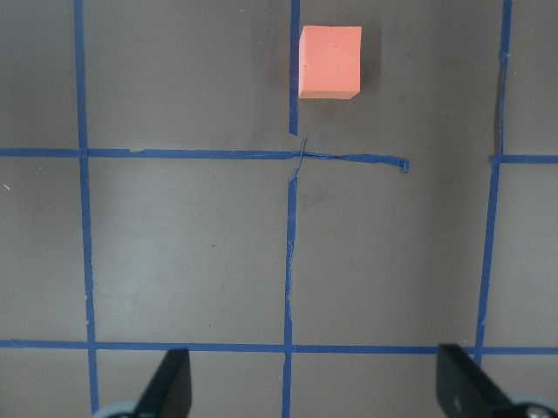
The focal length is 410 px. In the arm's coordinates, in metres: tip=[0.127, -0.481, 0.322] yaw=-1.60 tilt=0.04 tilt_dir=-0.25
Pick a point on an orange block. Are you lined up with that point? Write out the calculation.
Orange block: pixel (330, 48)
Spot straight below the gripper: (291, 239)
Gap right in the image ~ 0.039 m
Gap up in the image ~ 0.199 m
Image right, in the arm's axes = (cos(yaw), sin(yaw)) = (cos(-1.60), sin(-1.60)) = (-0.029, -1.000)
Image up, in the arm's axes = (-sin(yaw), cos(yaw)) = (1.000, -0.029)
Move = gap right * image right + gap up * image up = 0.039 * (-0.029, -1.000) + 0.199 * (1.000, -0.029) = (0.198, -0.045) m
New position = tip + move = (0.127, -0.481) + (0.198, -0.045) = (0.325, -0.526) m
Length of the move = sqrt(0.198**2 + (-0.045)**2) = 0.203 m
Lined up (within 0.02 m)? 0.203 >= 0.02, so no
